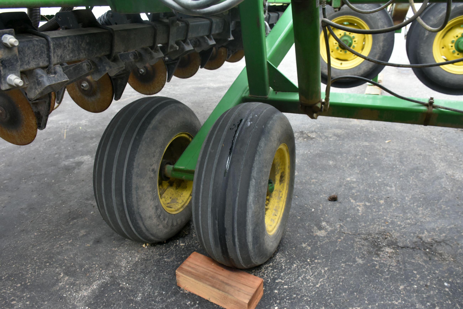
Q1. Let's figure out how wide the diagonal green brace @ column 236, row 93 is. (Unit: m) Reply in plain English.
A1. That'd be about 0.09m.

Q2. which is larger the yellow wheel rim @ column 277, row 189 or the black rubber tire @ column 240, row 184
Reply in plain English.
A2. The black rubber tire, by longest dimension.

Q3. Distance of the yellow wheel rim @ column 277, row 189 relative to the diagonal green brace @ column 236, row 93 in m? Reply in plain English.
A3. My estimate is 0.59m.

